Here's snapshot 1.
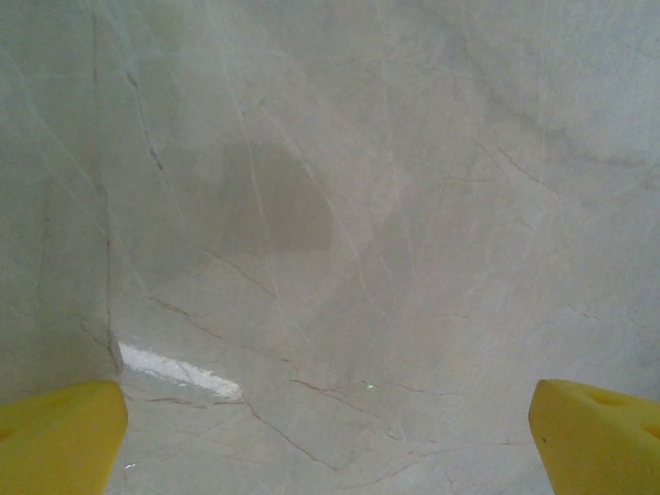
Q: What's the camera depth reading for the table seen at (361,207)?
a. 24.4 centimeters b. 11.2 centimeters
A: b.
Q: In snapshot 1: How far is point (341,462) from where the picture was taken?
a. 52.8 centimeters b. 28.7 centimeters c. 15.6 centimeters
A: c.
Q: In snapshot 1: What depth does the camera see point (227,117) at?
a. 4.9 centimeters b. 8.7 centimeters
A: b.
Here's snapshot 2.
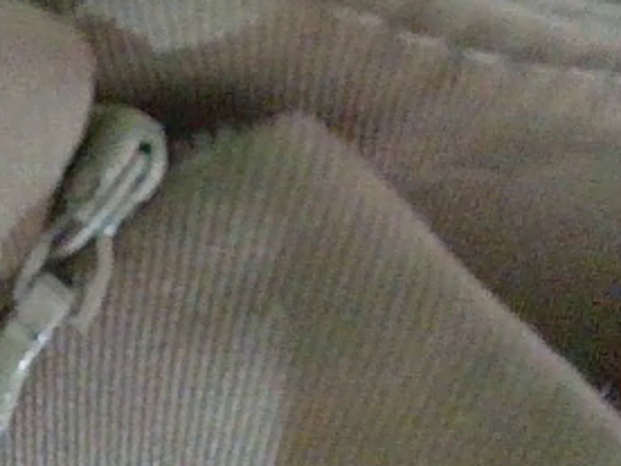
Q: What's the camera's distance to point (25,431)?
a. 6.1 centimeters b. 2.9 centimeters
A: a.
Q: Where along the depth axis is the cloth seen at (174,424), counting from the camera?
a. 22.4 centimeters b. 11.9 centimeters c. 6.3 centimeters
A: c.
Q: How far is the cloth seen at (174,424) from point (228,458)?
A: 0.5 centimeters
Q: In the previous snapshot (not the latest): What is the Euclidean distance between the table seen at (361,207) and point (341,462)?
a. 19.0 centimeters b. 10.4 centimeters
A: b.
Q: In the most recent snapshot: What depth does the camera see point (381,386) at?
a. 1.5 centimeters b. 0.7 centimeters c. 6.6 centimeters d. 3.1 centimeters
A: c.
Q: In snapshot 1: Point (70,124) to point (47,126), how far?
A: 0.4 centimeters
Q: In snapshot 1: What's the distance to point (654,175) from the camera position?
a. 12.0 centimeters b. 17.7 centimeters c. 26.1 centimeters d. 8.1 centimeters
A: b.
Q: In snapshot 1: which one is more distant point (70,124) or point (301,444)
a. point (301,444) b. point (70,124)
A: a.
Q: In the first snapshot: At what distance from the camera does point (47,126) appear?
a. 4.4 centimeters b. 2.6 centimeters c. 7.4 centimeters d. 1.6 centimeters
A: c.
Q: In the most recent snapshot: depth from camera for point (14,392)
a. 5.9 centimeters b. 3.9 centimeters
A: a.
